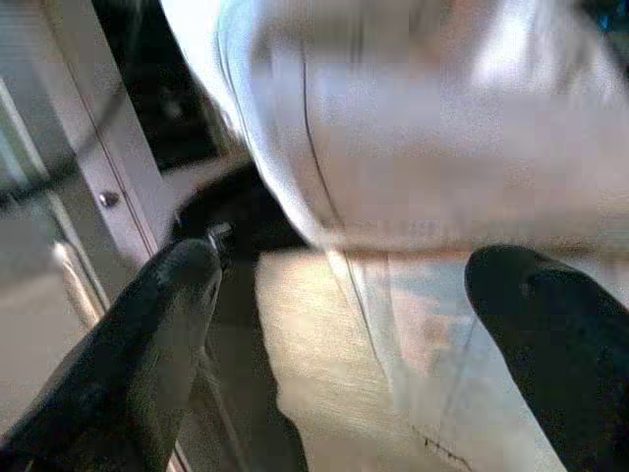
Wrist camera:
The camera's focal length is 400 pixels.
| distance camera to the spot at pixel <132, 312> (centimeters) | 6.7 |
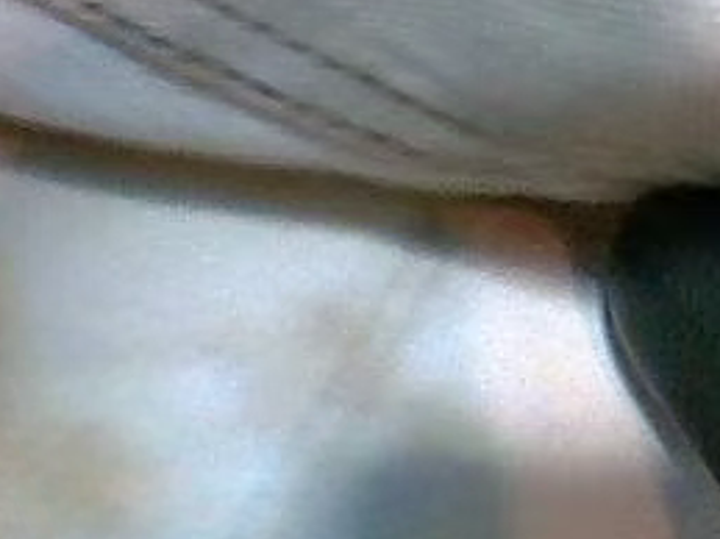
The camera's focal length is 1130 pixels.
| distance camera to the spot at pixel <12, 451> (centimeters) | 10.0 |
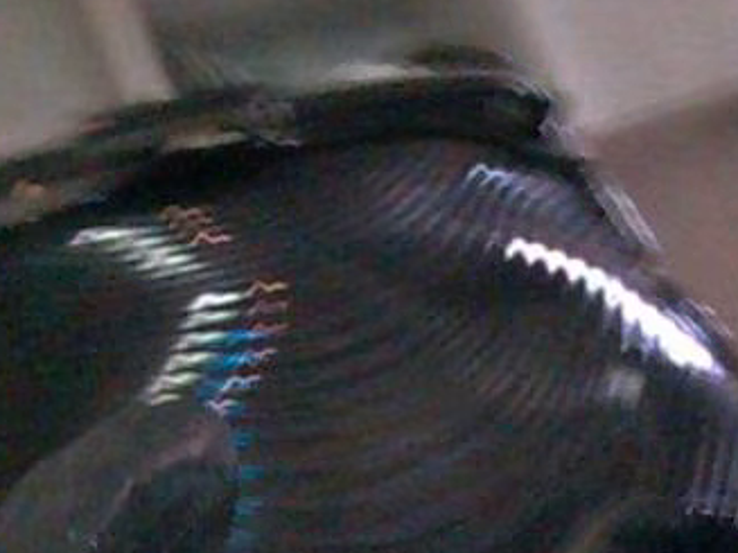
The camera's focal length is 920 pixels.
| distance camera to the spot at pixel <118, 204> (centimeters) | 48.8 |
